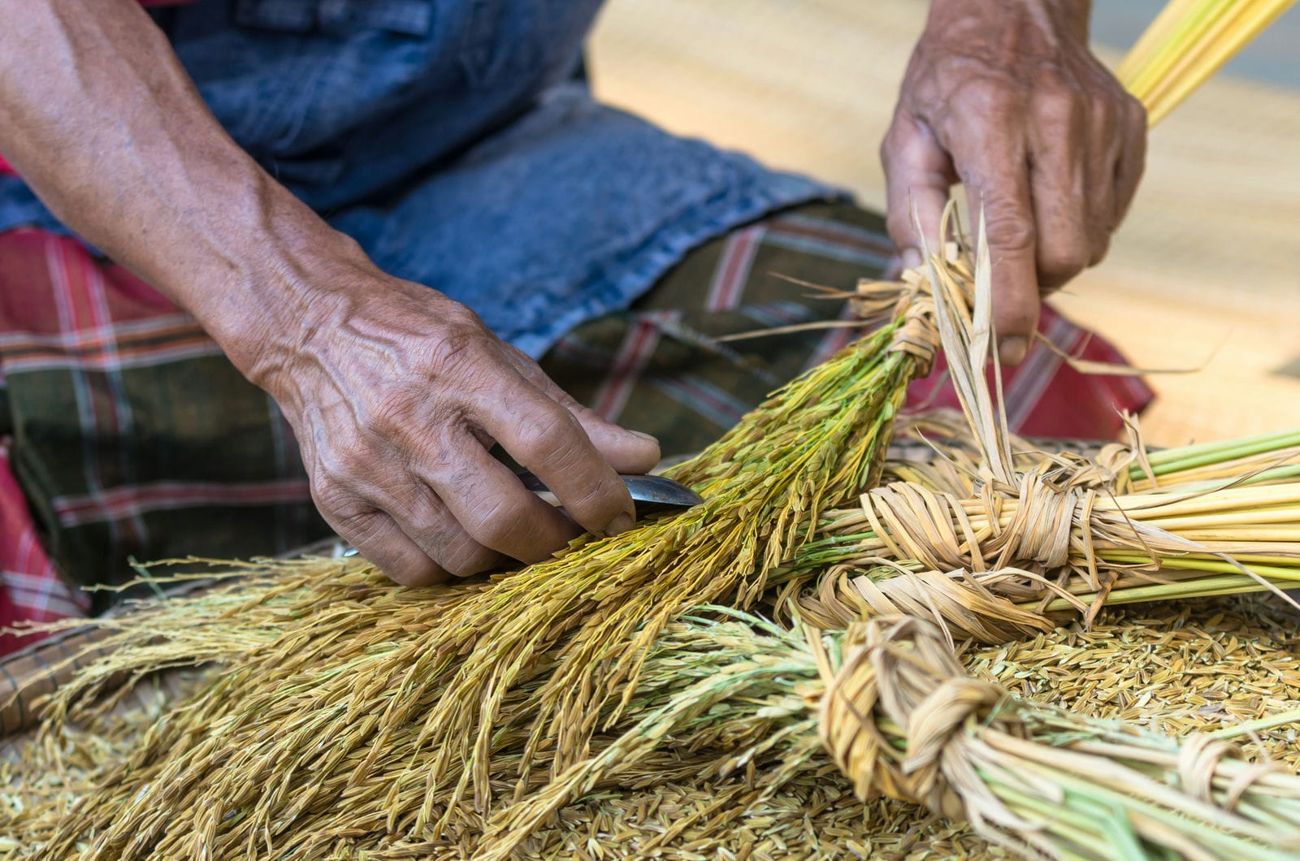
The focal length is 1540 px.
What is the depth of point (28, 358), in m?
0.70
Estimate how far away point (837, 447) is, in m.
0.52
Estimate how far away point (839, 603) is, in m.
0.49
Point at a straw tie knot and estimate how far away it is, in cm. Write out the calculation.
Position in the image: (985, 523)
Edges: (873, 525), (1091, 521)
Size in pixels = √((1091 − 873)² + (525 − 521)²) = 218 px
Physical size ≈ 6.9 cm
Depth = focal length × physical size ÷ size in pixels = 1540 × 6.9 ÷ 218 = 48.7 cm
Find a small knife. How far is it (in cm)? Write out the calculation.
Position in the image: (640, 492)
Edges: (519, 479), (704, 499)
Size in pixels = √((704 − 519)² + (499 − 479)²) = 186 px
Physical size ≈ 6.1 cm
Depth = focal length × physical size ÷ size in pixels = 1540 × 6.1 ÷ 186 = 50.5 cm
